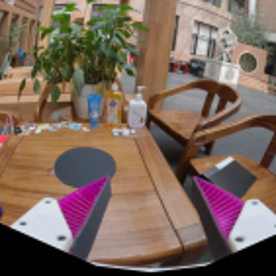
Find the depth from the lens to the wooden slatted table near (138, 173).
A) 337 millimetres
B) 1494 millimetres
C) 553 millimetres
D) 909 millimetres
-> C)
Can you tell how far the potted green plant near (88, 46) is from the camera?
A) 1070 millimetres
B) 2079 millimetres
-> A)
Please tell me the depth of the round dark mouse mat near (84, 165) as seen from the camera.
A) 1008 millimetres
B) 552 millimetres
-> B)
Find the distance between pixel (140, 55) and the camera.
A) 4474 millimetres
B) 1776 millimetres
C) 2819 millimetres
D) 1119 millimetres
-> B)
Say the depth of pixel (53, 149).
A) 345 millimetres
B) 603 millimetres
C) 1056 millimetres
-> B)
